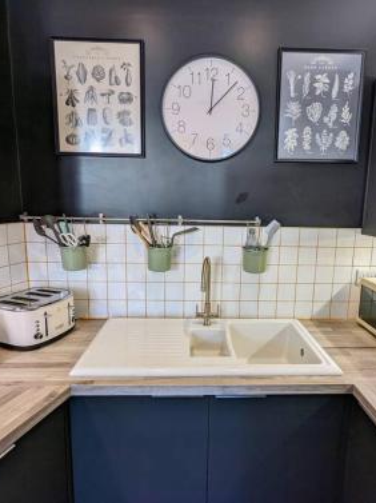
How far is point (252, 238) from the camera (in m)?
1.595
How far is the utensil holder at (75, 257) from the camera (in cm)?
150.5
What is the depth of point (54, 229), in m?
1.488
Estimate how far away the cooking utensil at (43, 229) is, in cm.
152.0
